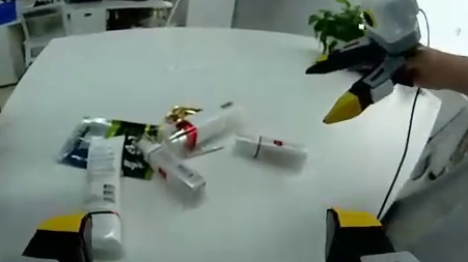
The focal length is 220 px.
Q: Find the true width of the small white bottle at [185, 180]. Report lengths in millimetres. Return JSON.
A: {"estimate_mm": 33}
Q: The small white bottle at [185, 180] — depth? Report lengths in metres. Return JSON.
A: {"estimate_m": 0.26}
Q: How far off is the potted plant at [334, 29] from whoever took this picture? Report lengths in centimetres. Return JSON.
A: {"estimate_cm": 88}
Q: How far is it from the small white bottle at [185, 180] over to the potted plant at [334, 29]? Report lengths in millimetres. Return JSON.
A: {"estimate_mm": 1015}
